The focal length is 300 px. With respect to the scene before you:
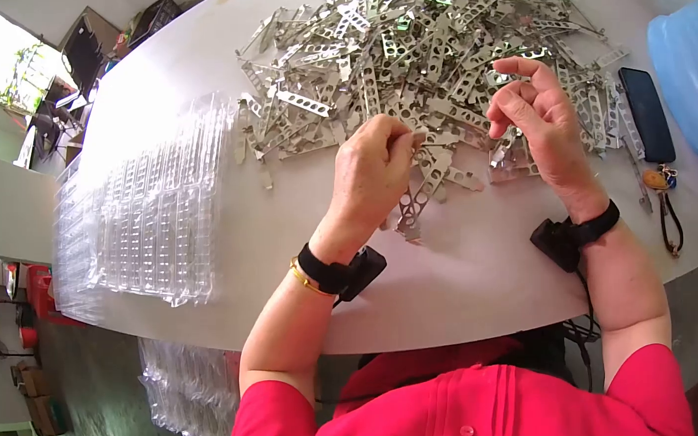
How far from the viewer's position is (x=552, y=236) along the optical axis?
11.54 inches

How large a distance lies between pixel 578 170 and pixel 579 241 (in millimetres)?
90

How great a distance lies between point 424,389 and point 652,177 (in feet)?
1.398

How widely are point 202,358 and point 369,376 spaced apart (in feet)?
1.500

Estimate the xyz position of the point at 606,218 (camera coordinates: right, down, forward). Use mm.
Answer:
(267, 4, 232)

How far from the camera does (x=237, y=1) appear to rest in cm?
58.9

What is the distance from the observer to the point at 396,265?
1.216ft

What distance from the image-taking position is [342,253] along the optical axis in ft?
0.998

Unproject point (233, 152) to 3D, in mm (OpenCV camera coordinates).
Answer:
(-197, -109, 479)

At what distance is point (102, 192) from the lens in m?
0.536

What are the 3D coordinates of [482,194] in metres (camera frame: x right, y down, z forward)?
(0.169, -0.028, 0.358)

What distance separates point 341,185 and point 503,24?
1.168 ft

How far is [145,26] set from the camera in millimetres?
1603

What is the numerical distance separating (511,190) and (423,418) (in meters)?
0.292

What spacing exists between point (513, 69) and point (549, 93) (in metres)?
0.044

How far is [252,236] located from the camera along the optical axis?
45.0 cm

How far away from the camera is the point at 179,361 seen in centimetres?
67.2

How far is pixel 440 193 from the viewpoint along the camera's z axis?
1.208 feet
